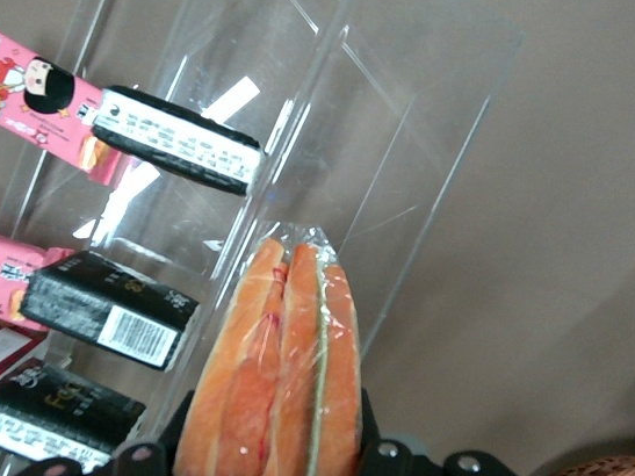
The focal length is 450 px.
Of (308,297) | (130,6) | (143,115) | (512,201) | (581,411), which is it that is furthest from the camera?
(581,411)

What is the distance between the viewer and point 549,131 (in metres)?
0.357

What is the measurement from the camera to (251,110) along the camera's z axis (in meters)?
0.339

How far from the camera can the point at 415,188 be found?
0.355m

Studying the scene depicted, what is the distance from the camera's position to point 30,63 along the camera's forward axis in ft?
0.856

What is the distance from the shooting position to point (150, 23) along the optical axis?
12.83 inches

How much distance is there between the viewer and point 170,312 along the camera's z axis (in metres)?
0.218

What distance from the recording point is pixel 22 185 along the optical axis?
0.331 m

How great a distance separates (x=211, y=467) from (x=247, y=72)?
0.292 metres

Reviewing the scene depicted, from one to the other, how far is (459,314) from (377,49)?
0.719ft

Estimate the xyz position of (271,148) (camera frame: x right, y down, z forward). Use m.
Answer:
(-0.036, -0.068, 0.344)

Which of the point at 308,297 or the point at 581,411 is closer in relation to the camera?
the point at 308,297

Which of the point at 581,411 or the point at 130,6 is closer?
the point at 130,6

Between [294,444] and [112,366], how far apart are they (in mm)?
288

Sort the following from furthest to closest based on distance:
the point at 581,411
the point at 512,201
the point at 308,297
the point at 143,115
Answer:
1. the point at 581,411
2. the point at 512,201
3. the point at 143,115
4. the point at 308,297

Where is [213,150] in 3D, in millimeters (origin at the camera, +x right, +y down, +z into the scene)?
(-47, -39, 200)

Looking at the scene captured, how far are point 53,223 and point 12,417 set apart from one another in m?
0.170

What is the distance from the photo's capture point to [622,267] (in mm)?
376

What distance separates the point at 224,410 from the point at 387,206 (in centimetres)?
25.9

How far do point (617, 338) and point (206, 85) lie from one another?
1.305 ft

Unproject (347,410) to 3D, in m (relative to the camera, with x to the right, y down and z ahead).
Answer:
(0.008, 0.048, 0.123)

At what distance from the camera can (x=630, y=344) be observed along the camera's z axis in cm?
38.5

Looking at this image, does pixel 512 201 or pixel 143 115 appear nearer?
pixel 143 115
